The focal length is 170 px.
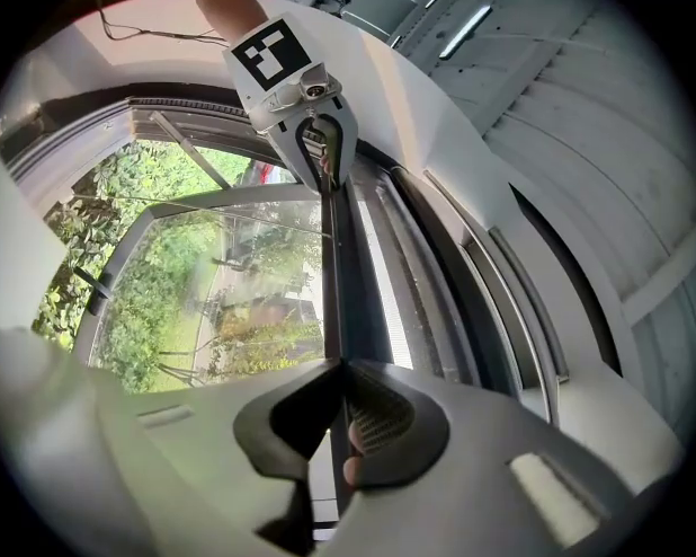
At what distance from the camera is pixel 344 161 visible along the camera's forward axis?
0.18 meters

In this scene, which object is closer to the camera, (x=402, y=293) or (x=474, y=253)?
(x=402, y=293)

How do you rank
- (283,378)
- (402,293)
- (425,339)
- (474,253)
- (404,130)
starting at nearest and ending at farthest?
(283,378) → (425,339) → (402,293) → (404,130) → (474,253)

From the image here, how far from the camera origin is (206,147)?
11.87 inches

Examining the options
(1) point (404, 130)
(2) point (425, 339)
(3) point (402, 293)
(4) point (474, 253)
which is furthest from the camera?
(4) point (474, 253)

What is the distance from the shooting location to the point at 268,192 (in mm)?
423

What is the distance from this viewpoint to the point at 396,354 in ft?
0.85

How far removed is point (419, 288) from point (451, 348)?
10.8 cm

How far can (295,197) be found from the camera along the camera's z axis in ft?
1.46

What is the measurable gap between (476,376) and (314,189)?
31.0 centimetres

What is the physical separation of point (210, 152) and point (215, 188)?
106mm

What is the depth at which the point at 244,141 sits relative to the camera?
318 mm

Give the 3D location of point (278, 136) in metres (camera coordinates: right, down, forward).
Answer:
(-0.074, -0.152, 0.145)

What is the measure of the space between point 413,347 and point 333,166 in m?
0.28

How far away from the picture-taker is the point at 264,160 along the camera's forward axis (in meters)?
0.38

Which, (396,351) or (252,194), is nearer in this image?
(396,351)

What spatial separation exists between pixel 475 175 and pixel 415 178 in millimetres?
246

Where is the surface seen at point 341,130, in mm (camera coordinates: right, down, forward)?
(-6, -166, 156)

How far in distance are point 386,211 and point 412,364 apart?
329 millimetres

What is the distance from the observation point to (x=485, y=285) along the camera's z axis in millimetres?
688

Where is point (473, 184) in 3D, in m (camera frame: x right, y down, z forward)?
(0.466, -0.346, 0.506)

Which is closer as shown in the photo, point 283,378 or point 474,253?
point 283,378

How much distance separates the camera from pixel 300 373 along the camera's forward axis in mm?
83
